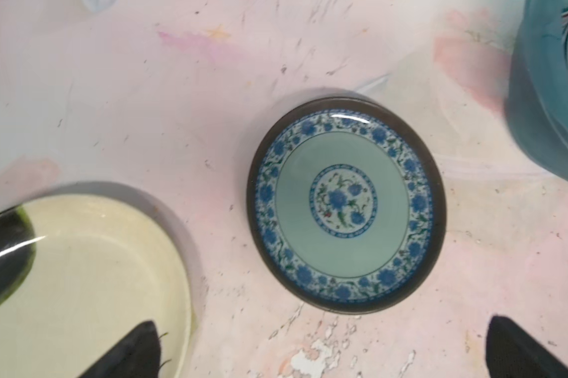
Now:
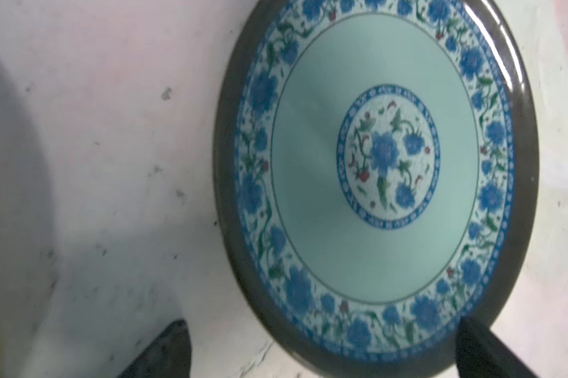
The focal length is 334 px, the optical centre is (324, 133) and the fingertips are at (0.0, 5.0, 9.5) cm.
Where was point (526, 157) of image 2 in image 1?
[431, 173]
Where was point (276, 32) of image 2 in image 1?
[264, 167]
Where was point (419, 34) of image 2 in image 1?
[342, 134]
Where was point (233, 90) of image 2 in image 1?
[251, 197]
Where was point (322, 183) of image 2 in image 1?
[306, 223]
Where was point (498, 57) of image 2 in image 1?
[392, 127]
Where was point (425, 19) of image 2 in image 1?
[342, 126]
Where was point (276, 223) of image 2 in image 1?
[286, 246]
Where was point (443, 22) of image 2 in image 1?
[352, 124]
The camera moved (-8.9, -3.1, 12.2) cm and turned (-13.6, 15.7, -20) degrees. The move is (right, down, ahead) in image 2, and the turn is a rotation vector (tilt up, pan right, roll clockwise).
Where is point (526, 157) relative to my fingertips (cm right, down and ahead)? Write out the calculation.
Match in image 1: (431, 173)
Lens distortion: small
Without the rotation = (431, 173) rotated by (13.6, -15.7, 20) degrees = (331, 111)
Parallax in x = 331 − 526 = -195 px
Pixels from centre = 331 − 324 = 7 px
Depth = (focal length × move right − pixels from centre × move ahead) ÷ parallax = (334 × (-8.9) − 7 × 12.2) ÷ (-195) = (-2972.6 − 85.4) ÷ (-195) = -3058 ÷ (-195) = 15.7 cm
Right of the camera = (x − centre x) × depth ÷ focal length = (526 − 324) × 15.7 ÷ 334 = 9.5 cm
Down from the camera = (y − centre y) × depth ÷ focal length = (157 − 133) × 15.7 ÷ 334 = 1.1 cm
From the fingertips = (right, down, depth) − fingertips = (9.5, 1.1, 15.7) − (0.0, 5.0, 9.5) = (9.5, -3.9, 6.2) cm
Would the fingertips close on that exact spot? no
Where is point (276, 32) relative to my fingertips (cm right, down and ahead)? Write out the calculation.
Match in image 1: (264, 167)
Lens distortion: small
Without the rotation = (264, 167) rotated by (13.6, -15.7, 20) degrees = (167, 45)
Parallax in x = 167 − 276 = -109 px
Pixels from centre = 167 − 324 = -157 px
Depth = (focal length × move right − pixels from centre × move ahead) ÷ parallax = (334 × (-8.9) − (-157) × 12.2) ÷ (-109) = (-2972.6 − (-1915.4)) ÷ (-109) = -1057.2 ÷ (-109) = 9.7 cm
Right of the camera ≈ -1.4 cm
Down from the camera ≈ -2.7 cm
From the fingertips = (right, down, depth) − fingertips = (-1.4, -2.7, 9.7) − (0.0, 5.0, 9.5) = (-1.4, -7.7, 0.2) cm
Would the fingertips close on that exact spot? no
